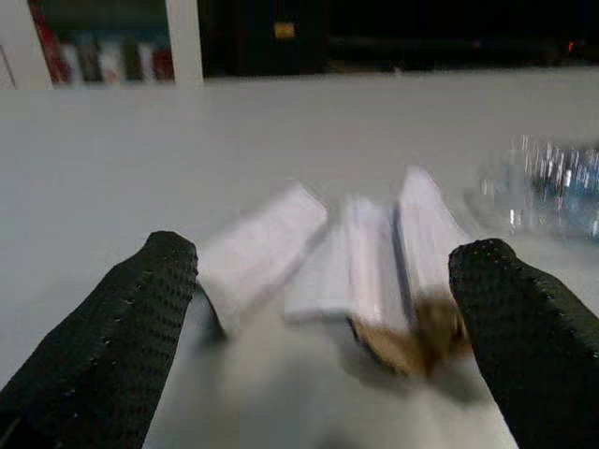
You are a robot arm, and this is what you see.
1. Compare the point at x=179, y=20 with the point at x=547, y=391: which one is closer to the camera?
The point at x=547, y=391
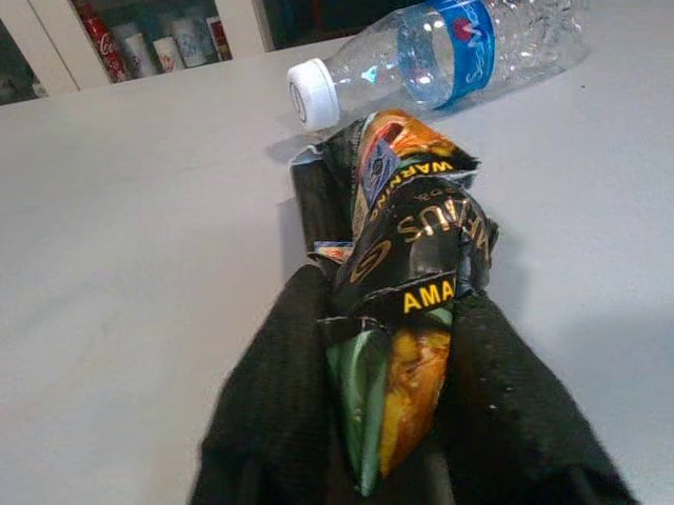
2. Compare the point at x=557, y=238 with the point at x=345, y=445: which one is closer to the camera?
The point at x=345, y=445
